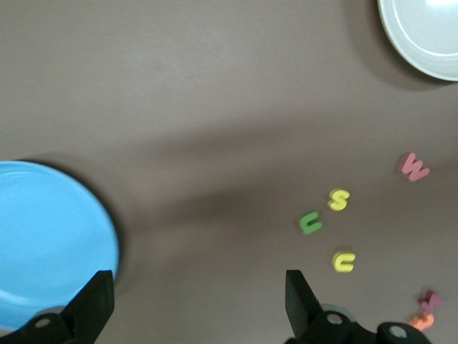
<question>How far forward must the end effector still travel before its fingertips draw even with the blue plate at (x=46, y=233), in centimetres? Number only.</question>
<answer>16.0</answer>
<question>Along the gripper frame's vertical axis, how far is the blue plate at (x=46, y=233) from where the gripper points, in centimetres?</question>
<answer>2.8 down</answer>
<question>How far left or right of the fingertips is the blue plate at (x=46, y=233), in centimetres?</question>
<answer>18.4 left</answer>
